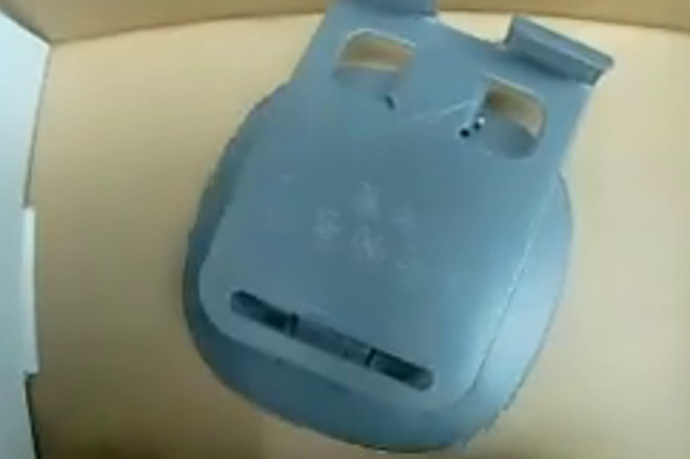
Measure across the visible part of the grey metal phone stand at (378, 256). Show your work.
Physical span ≈ 9.6 cm
Endpoints: (311, 431), (464, 32)
Span in the image = √((464 - 311)² + (431 - 32)²) = 427 px
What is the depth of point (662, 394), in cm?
14.1
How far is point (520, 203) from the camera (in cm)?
11.9
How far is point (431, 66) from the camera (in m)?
0.122
